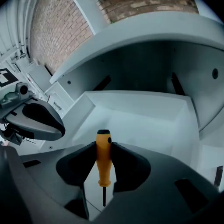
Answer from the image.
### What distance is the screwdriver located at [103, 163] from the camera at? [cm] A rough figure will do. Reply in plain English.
The screwdriver located at [103, 163] sits about 9 cm away.

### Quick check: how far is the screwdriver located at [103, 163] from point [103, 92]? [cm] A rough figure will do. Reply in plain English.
Around 19 cm, point to point.

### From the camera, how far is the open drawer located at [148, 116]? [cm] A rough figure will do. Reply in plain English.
About 18 cm from the camera.

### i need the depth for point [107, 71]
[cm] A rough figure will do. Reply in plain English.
38 cm or so.

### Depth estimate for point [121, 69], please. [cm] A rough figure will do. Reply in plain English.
Depth: 50 cm.

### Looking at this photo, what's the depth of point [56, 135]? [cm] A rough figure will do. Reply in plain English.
Somewhere near 8 cm.

